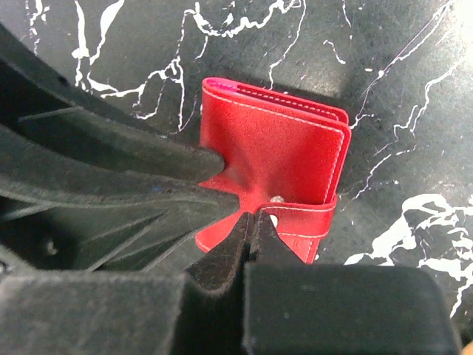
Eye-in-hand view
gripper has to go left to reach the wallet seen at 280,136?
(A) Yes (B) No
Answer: B
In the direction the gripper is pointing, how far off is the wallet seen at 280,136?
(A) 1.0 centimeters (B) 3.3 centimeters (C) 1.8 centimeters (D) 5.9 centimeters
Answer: B
